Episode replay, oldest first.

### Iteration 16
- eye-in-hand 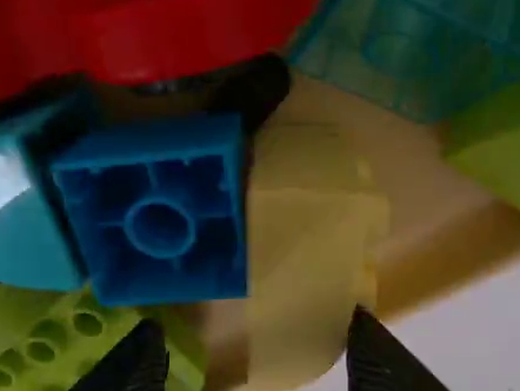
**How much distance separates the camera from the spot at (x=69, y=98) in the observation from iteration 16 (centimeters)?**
8.9 cm


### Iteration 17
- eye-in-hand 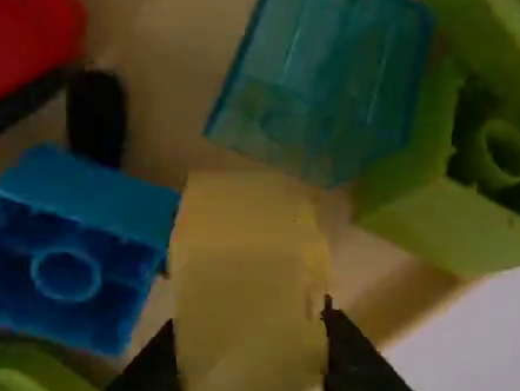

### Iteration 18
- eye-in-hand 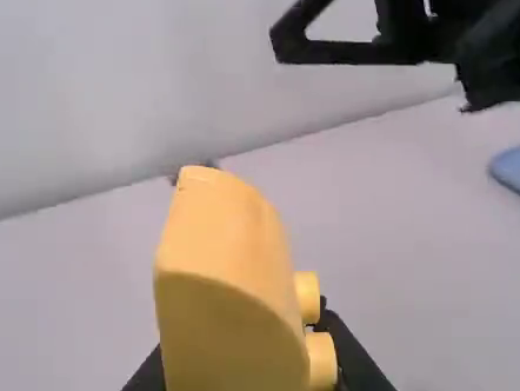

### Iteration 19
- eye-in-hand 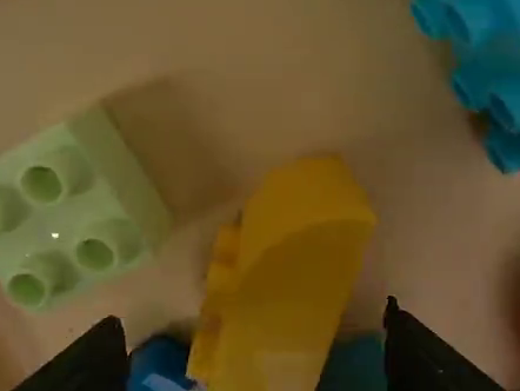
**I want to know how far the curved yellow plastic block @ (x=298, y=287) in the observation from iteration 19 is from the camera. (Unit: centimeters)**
8.2 cm

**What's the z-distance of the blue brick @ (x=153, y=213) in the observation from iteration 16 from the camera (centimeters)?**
8.5 cm

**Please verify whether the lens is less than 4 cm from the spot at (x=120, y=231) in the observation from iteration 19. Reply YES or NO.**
NO

